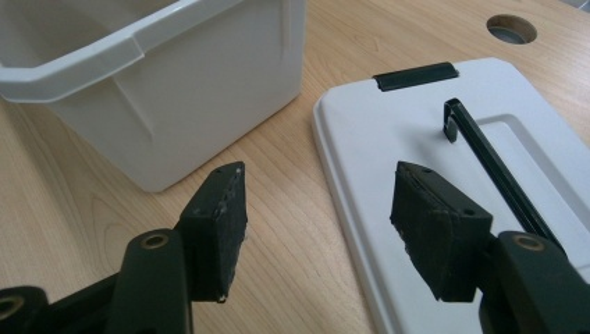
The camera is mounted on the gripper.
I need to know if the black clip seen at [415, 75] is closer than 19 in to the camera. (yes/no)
Yes
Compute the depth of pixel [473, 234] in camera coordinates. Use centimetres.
About 7.0 cm
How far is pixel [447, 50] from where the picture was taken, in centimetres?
About 30.2 cm
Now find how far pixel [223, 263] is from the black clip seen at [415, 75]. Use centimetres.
About 23.0 cm
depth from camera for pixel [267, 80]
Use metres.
About 0.216 m
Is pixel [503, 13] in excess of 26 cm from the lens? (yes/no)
Yes
